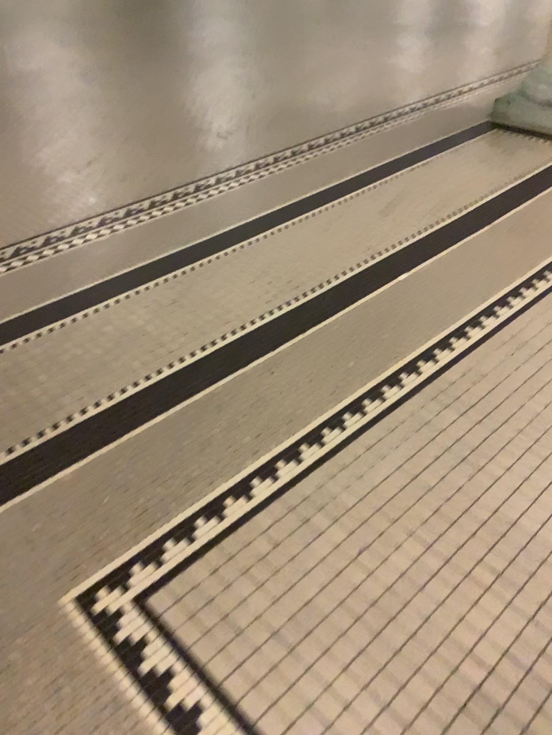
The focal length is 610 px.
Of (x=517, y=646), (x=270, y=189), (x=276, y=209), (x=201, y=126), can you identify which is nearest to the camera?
(x=517, y=646)

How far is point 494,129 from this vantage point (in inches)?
137

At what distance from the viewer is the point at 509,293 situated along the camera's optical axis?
203 cm

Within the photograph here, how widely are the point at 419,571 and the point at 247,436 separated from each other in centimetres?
53

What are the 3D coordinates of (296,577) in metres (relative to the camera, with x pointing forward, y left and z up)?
(1.21, -0.04, -0.43)

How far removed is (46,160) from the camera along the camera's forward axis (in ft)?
10.6

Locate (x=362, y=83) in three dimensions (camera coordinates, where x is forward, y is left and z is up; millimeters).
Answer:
(4262, -610, 1929)

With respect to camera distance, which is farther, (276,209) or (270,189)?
(270,189)

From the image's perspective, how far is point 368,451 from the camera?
1.48 m

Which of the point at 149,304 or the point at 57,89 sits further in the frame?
the point at 57,89

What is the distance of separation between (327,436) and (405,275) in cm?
87

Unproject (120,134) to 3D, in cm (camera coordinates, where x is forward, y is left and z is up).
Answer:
(357, 90, 131)

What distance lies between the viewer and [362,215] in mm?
2568

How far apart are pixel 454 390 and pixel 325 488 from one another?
49 cm

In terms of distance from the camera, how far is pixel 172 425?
157 cm

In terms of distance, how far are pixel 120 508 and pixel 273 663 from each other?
19.2 inches

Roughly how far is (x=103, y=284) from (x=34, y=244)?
50 cm

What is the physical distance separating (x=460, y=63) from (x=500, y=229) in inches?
102

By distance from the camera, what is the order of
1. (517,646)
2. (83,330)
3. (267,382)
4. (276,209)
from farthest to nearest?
(276,209), (83,330), (267,382), (517,646)

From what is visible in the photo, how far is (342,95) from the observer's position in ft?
13.5

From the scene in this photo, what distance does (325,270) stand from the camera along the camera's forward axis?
220 centimetres

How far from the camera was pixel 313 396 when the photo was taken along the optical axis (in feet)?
5.41
